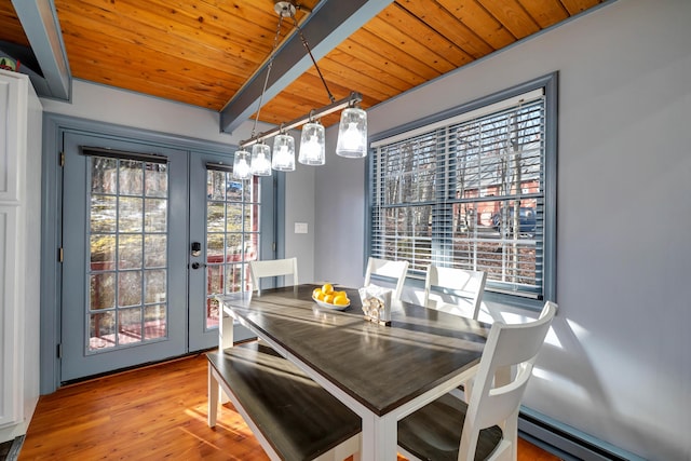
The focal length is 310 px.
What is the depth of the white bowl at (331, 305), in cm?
169.5
